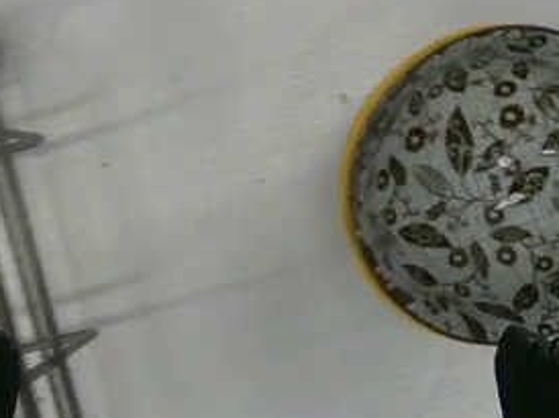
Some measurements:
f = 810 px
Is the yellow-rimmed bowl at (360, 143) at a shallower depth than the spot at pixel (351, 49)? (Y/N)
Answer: Y
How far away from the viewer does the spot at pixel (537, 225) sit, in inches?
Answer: ~12.9 inches
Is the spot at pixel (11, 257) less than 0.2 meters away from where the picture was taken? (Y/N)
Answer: N
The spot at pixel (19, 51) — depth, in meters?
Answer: ~0.383 meters
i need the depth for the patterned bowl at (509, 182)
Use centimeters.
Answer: ~32.9 centimeters
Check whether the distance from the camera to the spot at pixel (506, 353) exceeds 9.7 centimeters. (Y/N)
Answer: Y
